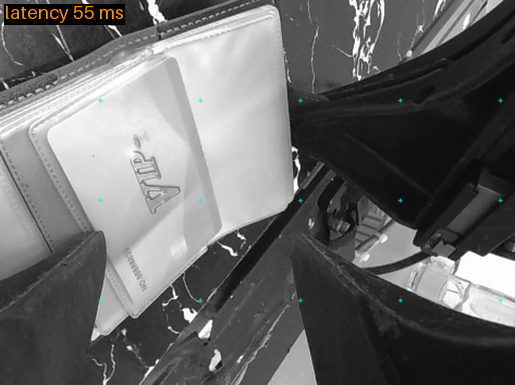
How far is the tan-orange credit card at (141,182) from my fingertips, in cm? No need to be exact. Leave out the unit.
3
